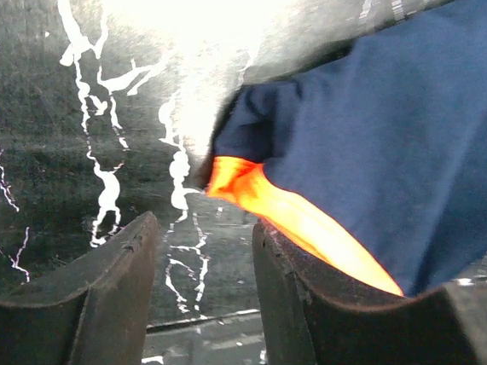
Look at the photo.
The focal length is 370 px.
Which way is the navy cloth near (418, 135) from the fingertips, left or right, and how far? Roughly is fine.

Right 106 mm

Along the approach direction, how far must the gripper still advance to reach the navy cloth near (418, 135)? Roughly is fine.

50 mm

